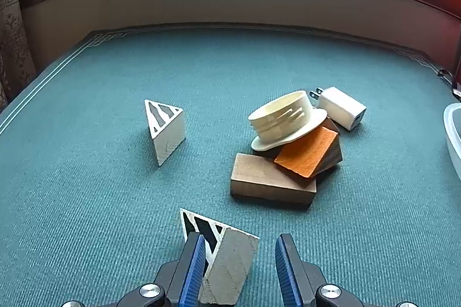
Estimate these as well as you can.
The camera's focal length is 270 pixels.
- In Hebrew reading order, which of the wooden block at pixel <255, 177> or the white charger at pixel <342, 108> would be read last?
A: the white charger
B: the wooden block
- B
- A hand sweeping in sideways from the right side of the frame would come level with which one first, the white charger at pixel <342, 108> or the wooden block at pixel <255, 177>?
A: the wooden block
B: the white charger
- B
